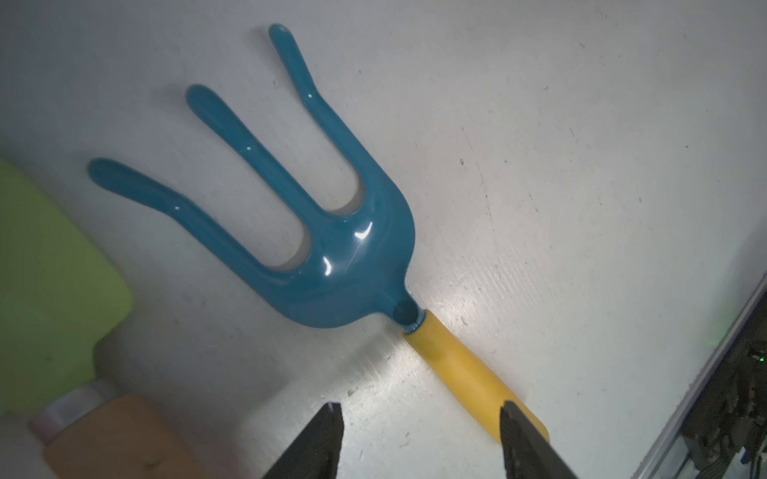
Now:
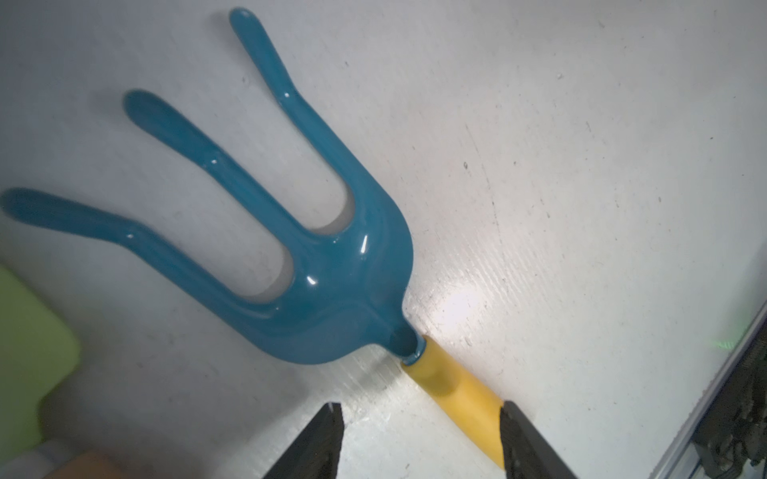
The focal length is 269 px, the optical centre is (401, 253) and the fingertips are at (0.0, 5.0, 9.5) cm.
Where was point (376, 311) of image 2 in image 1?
[382, 286]
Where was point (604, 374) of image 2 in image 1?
[592, 360]
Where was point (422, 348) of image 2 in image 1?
[422, 319]
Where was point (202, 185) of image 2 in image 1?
[236, 169]
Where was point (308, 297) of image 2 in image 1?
[322, 270]
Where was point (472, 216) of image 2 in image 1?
[468, 207]
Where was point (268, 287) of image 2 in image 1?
[288, 259]
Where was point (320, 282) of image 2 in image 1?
[333, 257]
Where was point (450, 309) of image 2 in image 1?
[447, 290]
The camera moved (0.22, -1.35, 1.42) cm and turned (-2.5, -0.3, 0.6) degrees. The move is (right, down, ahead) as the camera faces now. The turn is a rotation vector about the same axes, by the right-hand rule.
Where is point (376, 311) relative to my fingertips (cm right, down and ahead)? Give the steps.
In image 1: (382, 286)
Lens distortion: small
With the camera's turn undone = (382, 286) rotated by (2.5, 0.3, -0.6) degrees = (384, 274)
Disparity in y = 274 - 311 = -37 px
Pixels from centre = 274 - 253 = 21 px
Depth = (focal length * move down - pixels from centre * move ahead) / disparity = (269 * (-1.35) - 21 * 1.42) / (-37) = (-363.15 - 29.82) / (-37) = -392.97 / (-37) = 10.6 cm
Right of the camera ≈ -1.0 cm
Down from the camera ≈ 2.1 cm
Offset = (right, down, depth) - fingertips = (-1.0, 2.1, 10.6) - (0.0, 5.0, 9.5) = (-1.0, -2.9, 1.1) cm
Is that point where the fingertips would close? no
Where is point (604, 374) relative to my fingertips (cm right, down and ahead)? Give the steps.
In image 1: (592, 360)
Lens distortion: small
With the camera's turn undone = (592, 360) rotated by (2.5, 0.3, -0.6) degrees = (592, 345)
Disparity in y = 345 - 374 = -29 px
Pixels from centre = 345 - 253 = 92 px
Depth = (focal length * move down - pixels from centre * move ahead) / disparity = (269 * (-1.35) - 92 * 1.42) / (-29) = (-363.15 - 130.64) / (-29) = -493.79 / (-29) = 17.0 cm
Right of the camera ≈ 12.8 cm
Down from the camera ≈ 7.1 cm
Offset = (right, down, depth) - fingertips = (12.8, 7.1, 17.0) - (0.0, 5.0, 9.5) = (12.8, 2.1, 7.5) cm
Is that point where the fingertips would close? no
